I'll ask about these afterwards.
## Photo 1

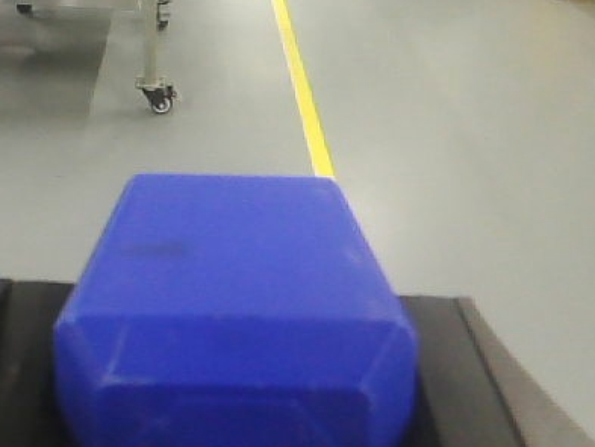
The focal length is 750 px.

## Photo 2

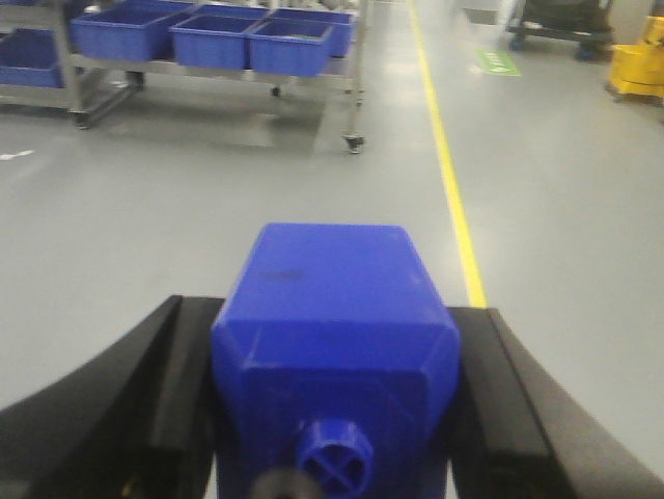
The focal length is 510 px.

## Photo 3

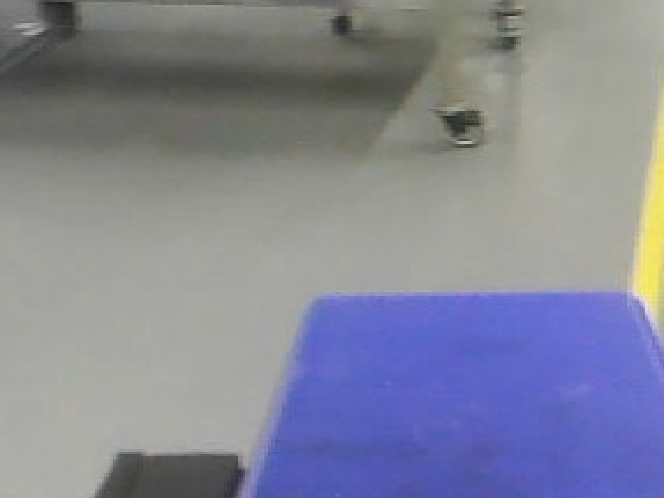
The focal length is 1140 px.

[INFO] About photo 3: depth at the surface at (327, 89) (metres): 2.99
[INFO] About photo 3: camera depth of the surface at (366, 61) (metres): 3.13
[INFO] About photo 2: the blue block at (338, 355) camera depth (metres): 0.08
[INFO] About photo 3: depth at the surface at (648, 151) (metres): 2.46
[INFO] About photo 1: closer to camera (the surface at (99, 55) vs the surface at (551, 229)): surface at (551, 229)
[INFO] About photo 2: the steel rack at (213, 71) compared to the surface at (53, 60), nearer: steel rack at (213, 71)
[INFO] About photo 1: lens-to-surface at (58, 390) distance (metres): 0.09
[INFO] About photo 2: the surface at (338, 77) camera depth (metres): 2.39
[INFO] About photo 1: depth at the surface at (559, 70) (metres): 2.73
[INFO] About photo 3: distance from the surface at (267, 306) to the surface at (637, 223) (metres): 0.73
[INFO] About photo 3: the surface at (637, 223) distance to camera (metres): 2.19
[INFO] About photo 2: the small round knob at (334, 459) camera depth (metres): 0.08
